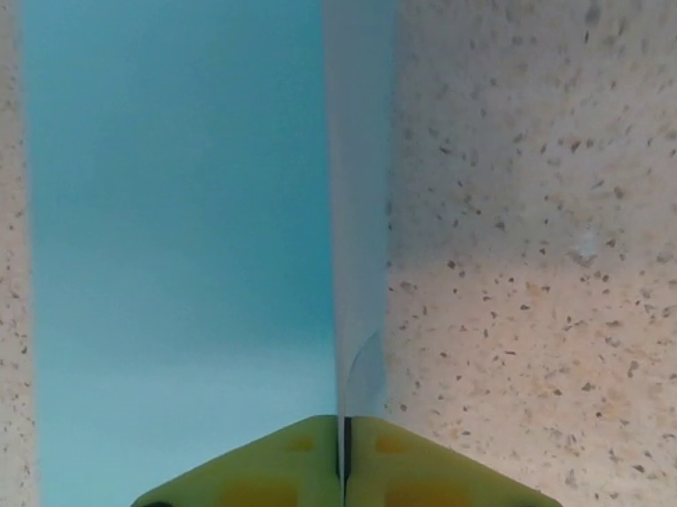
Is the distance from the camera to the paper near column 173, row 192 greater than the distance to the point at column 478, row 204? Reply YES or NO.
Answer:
YES
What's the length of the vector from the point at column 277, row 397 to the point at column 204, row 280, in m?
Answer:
0.051m
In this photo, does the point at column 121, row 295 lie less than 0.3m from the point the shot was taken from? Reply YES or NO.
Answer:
YES
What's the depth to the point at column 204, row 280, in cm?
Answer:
20.5cm
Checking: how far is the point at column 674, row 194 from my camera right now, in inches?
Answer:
6.1in
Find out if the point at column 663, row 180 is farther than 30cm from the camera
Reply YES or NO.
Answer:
NO
